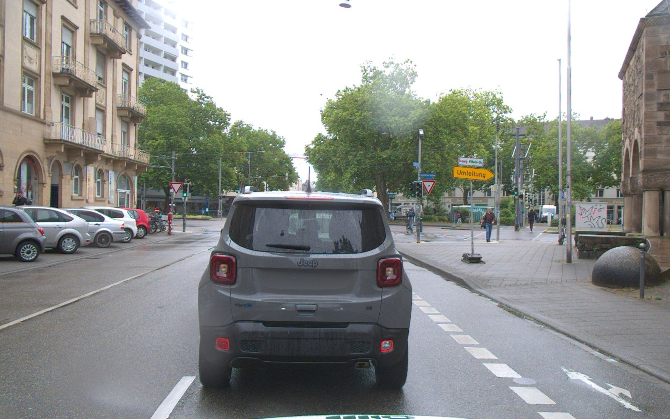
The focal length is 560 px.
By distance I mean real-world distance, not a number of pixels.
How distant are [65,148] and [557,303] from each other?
97.9 ft

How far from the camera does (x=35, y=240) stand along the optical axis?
1634 cm

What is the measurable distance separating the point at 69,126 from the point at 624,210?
2980 centimetres

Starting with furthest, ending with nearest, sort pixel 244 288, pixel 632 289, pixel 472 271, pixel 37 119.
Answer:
1. pixel 37 119
2. pixel 472 271
3. pixel 632 289
4. pixel 244 288

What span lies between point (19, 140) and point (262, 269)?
2742cm

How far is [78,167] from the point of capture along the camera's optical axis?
3449 centimetres

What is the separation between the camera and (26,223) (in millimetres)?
16320

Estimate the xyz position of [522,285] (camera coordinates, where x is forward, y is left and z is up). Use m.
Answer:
(11.75, -3.80, -1.57)

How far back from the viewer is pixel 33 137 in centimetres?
2846

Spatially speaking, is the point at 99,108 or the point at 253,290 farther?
the point at 99,108

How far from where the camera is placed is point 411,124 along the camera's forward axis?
68949 millimetres

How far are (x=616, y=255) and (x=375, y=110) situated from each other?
204ft

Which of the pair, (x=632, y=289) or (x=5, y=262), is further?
(x=5, y=262)

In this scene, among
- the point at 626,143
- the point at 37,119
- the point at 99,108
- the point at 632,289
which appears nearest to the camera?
the point at 632,289

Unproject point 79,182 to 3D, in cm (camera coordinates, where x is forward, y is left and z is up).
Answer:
(3470, 1611, 140)

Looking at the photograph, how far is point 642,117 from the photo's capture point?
55.5 feet

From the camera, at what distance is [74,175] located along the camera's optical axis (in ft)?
111

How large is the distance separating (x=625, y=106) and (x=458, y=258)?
9949 millimetres

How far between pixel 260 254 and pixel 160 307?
16.9 ft

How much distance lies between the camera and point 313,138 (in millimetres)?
77265

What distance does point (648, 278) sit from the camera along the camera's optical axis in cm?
1100

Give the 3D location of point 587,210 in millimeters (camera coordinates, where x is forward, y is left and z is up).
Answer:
(40116, -17548, -310)
